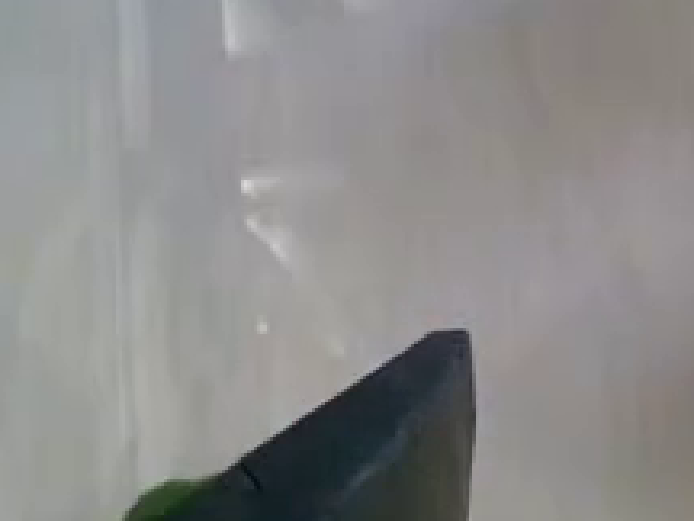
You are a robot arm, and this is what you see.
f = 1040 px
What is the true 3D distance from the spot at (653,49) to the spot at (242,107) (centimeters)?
About 11.8 cm, straight-line.
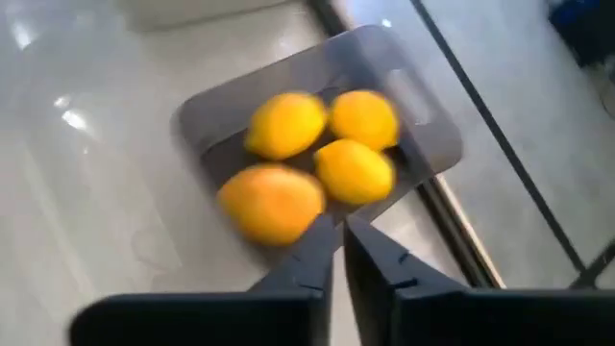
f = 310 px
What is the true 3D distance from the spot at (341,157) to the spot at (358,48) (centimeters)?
About 10.3 cm, straight-line.
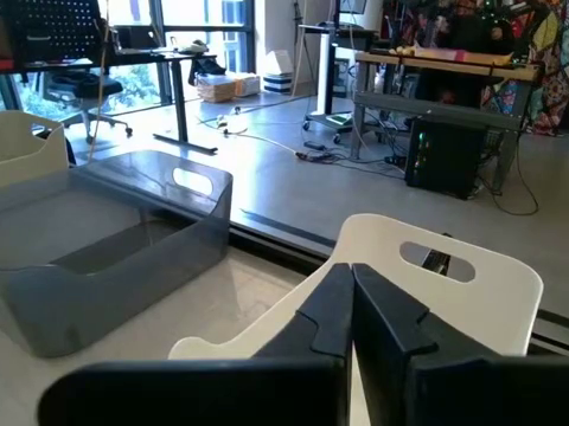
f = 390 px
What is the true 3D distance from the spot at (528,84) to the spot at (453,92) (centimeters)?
About 67.3 cm, straight-line.
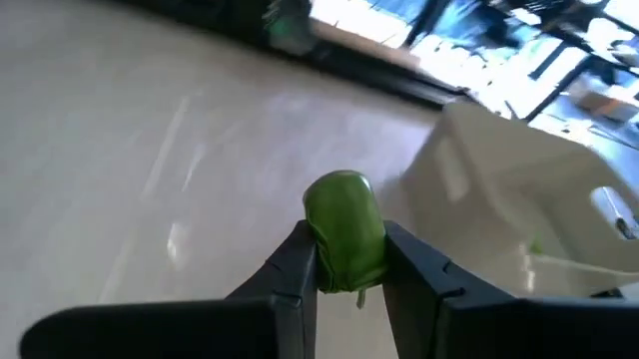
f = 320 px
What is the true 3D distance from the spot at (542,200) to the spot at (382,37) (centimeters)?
About 33.9 cm, straight-line.
